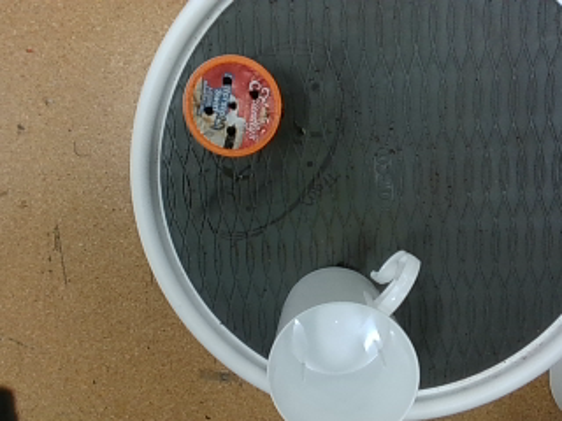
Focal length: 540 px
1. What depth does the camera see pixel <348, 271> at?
12.8 in
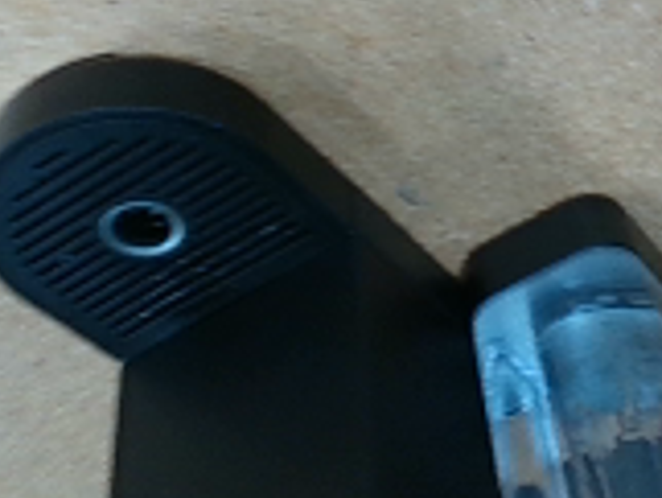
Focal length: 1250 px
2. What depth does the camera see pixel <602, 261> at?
19.4 in
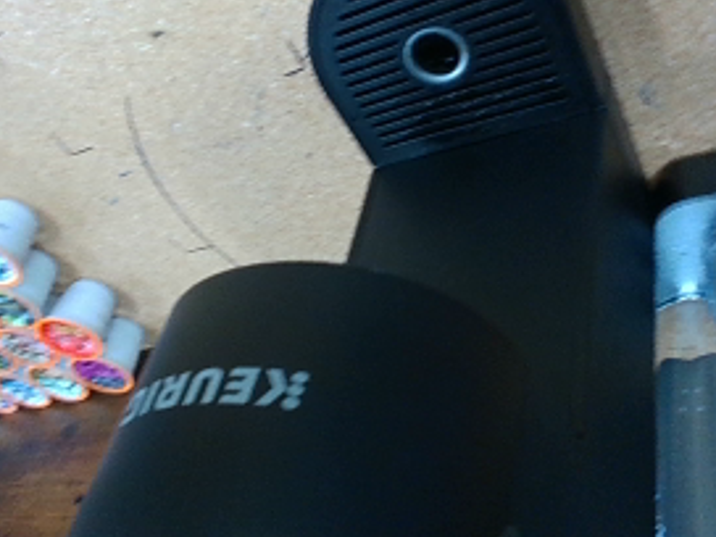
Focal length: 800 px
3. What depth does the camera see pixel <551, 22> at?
12.9 in
